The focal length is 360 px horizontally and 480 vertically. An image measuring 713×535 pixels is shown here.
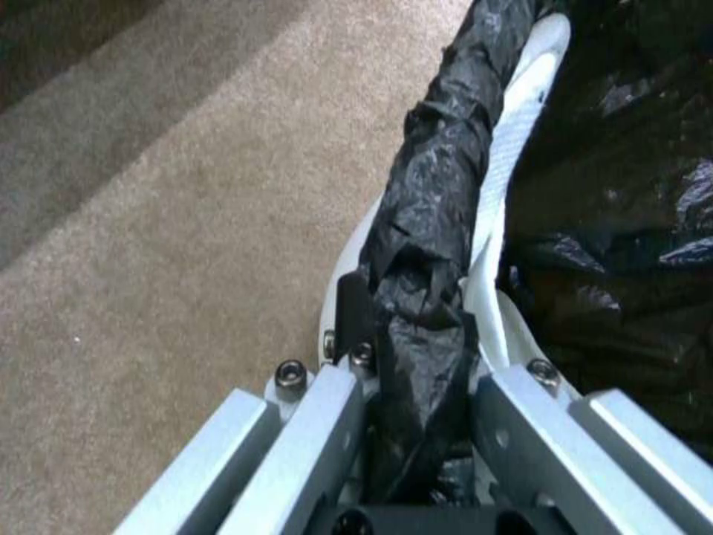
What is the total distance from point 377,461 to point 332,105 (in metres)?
0.443

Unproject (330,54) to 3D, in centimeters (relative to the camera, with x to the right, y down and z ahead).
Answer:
(-3.5, -22.3, 50.8)

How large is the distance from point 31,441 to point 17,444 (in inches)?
0.40

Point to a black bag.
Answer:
(431, 224)

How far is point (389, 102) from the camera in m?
0.506

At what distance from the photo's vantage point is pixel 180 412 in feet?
1.126

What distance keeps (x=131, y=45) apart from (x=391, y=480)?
0.522 m

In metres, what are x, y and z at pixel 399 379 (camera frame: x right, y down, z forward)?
(0.011, 0.020, 0.087)

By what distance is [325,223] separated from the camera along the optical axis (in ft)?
1.416

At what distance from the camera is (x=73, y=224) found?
14.68 inches

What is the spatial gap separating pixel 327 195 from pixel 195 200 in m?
0.151

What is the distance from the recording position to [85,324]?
0.348m

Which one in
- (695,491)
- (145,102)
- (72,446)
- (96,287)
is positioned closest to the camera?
(695,491)

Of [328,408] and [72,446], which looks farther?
[72,446]

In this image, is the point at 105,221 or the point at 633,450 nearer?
the point at 633,450

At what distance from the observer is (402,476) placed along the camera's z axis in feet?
0.272

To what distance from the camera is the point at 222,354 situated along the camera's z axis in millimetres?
366

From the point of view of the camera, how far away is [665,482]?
0.211 ft
